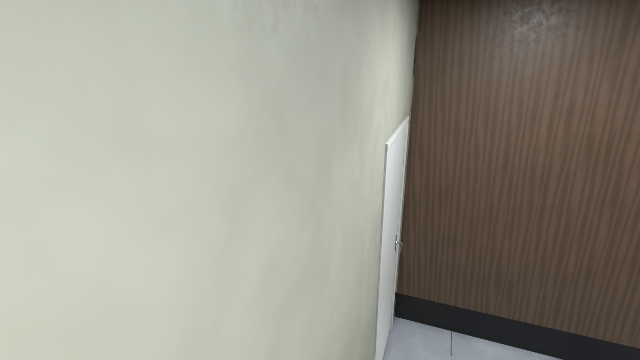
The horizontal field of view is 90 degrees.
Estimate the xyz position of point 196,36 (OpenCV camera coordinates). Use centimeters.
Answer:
(-14.1, -16.4, 36.8)

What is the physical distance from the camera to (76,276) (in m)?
0.272

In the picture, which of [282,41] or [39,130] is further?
[282,41]

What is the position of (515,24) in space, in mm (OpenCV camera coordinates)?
(1287, -1024, 2121)

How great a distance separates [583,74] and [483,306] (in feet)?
6.541

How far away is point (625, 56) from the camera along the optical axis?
77.91 inches

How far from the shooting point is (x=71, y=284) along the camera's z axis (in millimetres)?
269

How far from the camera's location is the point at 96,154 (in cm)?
27.7

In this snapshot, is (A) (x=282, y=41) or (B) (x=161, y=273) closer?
(B) (x=161, y=273)

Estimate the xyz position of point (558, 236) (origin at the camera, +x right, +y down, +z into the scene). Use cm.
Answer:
(182.1, 43.1, 246.0)

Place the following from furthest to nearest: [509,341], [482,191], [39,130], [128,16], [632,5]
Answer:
[509,341] > [482,191] > [632,5] > [128,16] > [39,130]

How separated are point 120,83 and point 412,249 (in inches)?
115.53

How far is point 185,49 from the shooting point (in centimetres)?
35.5

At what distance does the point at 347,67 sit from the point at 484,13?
5.920 feet

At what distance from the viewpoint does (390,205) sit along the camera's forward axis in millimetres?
2124

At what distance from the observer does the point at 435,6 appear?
2.249m

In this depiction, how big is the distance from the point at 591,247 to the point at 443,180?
3.789ft

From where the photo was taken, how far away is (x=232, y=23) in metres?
0.424

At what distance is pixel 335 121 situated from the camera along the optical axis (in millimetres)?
865

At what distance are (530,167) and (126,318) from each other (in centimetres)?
269.9

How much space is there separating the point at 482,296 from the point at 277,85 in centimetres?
299.6

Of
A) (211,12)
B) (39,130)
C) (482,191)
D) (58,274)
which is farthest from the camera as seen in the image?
(482,191)

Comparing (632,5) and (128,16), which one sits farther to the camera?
(632,5)
